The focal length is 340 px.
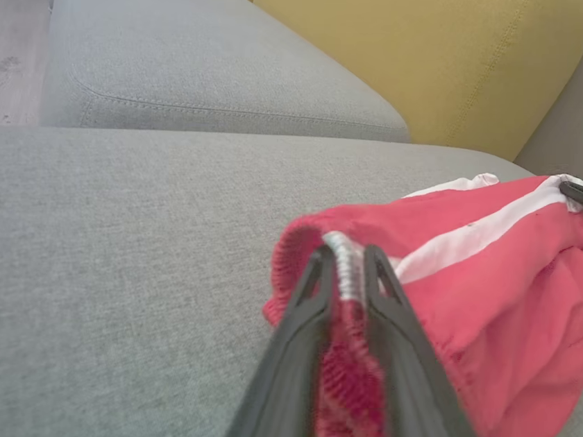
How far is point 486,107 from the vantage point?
0.60 m

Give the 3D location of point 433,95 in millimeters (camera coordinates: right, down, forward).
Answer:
(280, -246, 643)

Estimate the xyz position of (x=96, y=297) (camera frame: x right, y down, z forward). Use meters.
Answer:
(-0.073, 0.030, 0.139)

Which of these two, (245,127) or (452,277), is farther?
(245,127)

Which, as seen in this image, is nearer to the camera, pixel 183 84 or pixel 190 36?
pixel 183 84

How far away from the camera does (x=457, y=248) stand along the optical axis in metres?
0.16

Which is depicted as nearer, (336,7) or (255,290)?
(255,290)

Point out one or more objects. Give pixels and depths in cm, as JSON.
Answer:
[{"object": "red cloth", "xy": [493, 270], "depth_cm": 14.6}]

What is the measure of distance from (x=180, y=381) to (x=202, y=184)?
0.410 ft

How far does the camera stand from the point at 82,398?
11.0cm

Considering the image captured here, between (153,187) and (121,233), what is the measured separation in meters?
0.04

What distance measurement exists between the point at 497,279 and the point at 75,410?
0.16 metres

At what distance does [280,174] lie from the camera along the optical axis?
0.824 feet

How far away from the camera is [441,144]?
0.66 meters

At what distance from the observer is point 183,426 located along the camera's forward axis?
10.8 cm

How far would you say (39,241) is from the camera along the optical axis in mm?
156

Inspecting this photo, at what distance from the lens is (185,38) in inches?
21.33

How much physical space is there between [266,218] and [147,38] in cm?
43.5
